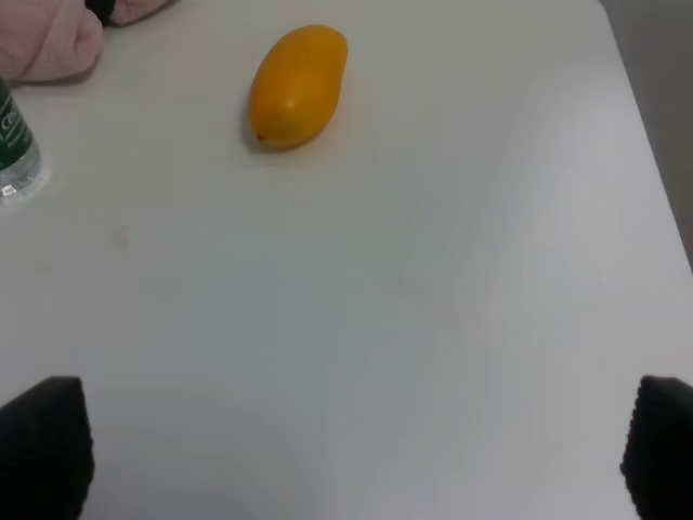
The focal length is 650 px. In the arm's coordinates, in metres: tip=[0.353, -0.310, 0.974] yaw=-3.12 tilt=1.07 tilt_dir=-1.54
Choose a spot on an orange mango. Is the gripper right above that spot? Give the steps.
Orange mango: pixel (298, 86)
Going straight down, the gripper lands: below the picture
Error right in the picture ≈ -0.038 m
Error up in the picture ≈ 0.340 m
Picture right, in the arm's axes = (cos(yaw), sin(yaw)) = (cos(-3.12), sin(-3.12)) = (-1.000, -0.022)
Picture up, in the arm's axes = (-sin(yaw), cos(yaw)) = (0.022, -1.000)
Move = error right * picture right + error up * picture up = -0.038 * (-1.000, -0.022) + 0.340 * (0.022, -1.000) = (0.045, -0.339) m
New position = tip + move = (0.353, -0.310) + (0.045, -0.339) = (0.398, -0.649) m
Length of the move = sqrt(0.045^2 + (-0.339)^2) = 0.342 m
Lined up (within 0.02 m)? 0.342 >= 0.02, so no
